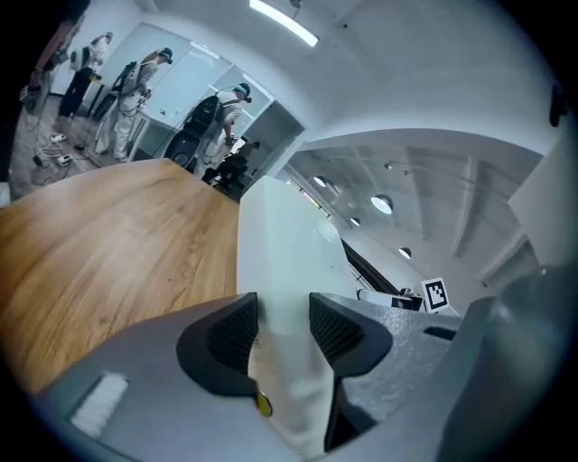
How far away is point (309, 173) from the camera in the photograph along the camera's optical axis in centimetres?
585.6

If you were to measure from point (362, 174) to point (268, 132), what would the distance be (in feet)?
12.258

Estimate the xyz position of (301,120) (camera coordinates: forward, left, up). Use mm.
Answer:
(2379, -299, 2239)

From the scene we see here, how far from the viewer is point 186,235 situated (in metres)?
0.289

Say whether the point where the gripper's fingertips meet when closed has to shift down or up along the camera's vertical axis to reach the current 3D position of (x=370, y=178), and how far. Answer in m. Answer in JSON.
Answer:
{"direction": "up", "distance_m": 1.799}

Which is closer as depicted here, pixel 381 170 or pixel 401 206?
pixel 381 170

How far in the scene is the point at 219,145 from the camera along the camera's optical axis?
141.0 cm

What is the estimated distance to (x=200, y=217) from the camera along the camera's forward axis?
38.9 centimetres

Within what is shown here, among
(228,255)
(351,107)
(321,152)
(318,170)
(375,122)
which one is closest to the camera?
(228,255)

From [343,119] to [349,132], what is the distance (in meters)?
0.898

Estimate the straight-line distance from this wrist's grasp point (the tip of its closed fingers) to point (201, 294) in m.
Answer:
0.201

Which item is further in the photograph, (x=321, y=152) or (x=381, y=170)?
(x=321, y=152)

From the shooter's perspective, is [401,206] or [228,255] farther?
[401,206]

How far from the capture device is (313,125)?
98.24 inches

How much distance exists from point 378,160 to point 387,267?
15.052 ft

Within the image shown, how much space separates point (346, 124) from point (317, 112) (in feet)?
3.544

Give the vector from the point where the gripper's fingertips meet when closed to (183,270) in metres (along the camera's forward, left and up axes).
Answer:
(0.108, 0.205, -0.028)

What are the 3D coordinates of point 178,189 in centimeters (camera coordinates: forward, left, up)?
(40.7, 39.3, 13.9)

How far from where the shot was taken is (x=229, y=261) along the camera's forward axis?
1.114ft

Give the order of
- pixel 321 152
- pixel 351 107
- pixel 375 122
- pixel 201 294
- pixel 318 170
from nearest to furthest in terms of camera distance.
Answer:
pixel 201 294 → pixel 375 122 → pixel 351 107 → pixel 321 152 → pixel 318 170

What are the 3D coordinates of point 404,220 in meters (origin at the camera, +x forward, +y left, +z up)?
(4.503, -4.752, 0.303)

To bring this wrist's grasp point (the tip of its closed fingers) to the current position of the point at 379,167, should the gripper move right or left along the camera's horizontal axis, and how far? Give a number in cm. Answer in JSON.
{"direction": "right", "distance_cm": 274.9}

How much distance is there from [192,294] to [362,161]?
492.1 centimetres

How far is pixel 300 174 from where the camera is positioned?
581.1cm

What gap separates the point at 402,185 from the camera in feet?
10.458

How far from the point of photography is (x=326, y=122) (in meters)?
2.511

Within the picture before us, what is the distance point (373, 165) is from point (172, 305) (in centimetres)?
482.8
